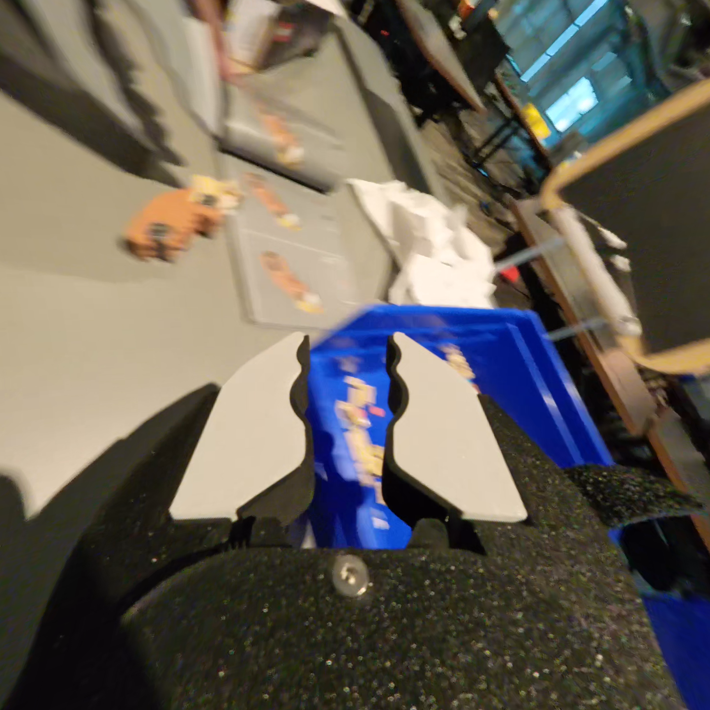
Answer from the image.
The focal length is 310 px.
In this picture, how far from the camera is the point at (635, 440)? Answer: Roughly 149.0 cm
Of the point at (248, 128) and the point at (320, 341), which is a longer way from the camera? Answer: The point at (248, 128)
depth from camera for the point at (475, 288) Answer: Roughly 45.1 cm
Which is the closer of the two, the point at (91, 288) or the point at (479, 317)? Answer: The point at (91, 288)
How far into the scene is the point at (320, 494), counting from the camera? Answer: Roughly 22.3 cm
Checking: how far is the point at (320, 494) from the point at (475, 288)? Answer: Roughly 35.9 cm
